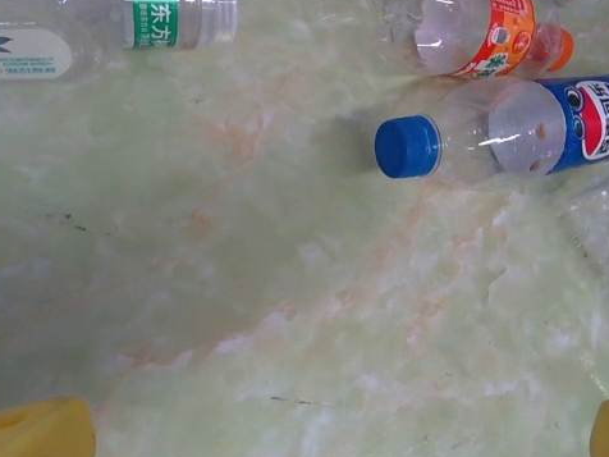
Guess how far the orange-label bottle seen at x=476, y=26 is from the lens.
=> approximately 0.267 m
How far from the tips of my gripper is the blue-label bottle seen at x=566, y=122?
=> approximately 0.230 m
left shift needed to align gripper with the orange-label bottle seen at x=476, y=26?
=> nope
